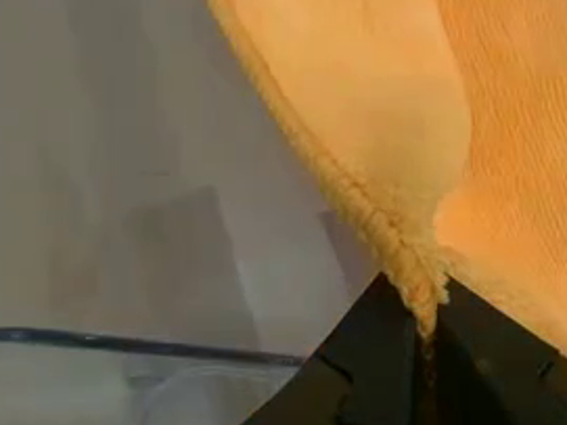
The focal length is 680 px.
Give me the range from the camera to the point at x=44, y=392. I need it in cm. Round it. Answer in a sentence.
That's 23 cm.

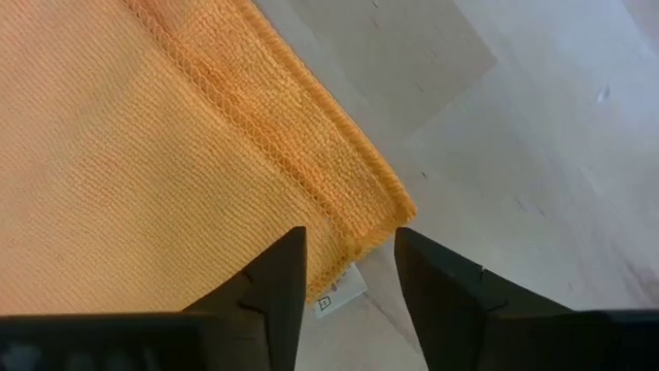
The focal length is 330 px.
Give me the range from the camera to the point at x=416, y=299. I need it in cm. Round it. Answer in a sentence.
That's 9 cm.

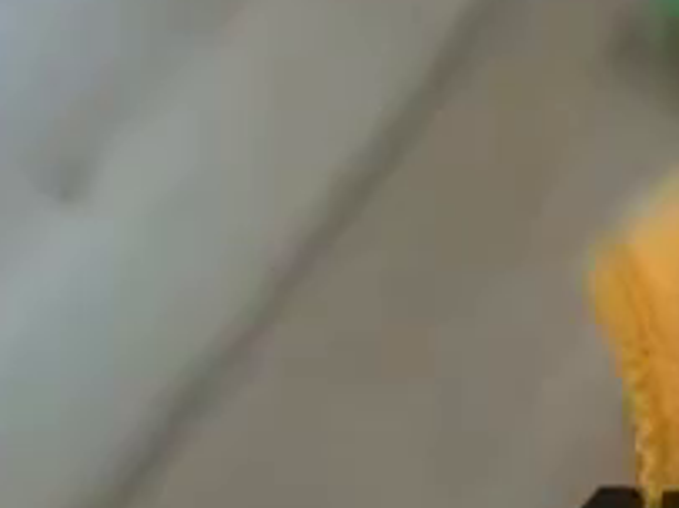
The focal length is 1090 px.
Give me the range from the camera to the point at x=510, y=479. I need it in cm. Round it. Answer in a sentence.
That's 17 cm.

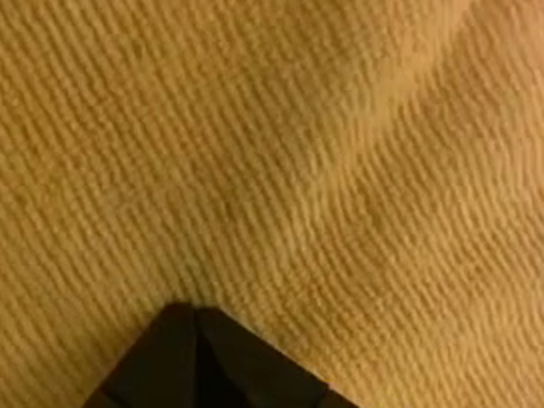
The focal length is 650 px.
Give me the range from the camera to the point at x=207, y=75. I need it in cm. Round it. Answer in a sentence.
That's 10 cm.

